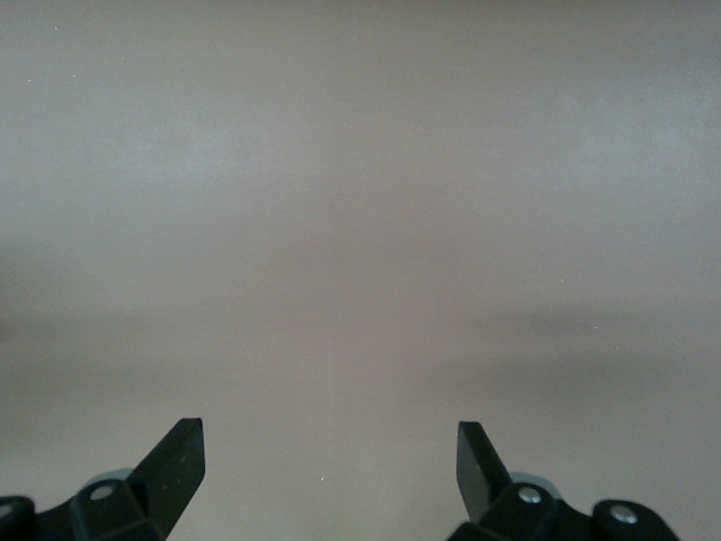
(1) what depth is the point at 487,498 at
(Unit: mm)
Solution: 115 millimeters or so.
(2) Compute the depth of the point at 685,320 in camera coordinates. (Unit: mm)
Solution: It's roughly 566 millimeters from the lens.
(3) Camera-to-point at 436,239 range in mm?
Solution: 563 millimeters or so.
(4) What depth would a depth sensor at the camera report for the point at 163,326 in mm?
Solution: About 586 millimeters from the camera.
